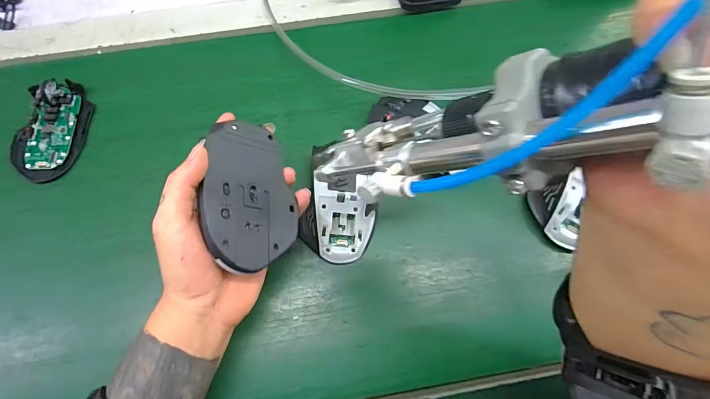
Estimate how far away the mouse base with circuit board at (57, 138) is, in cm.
40.8
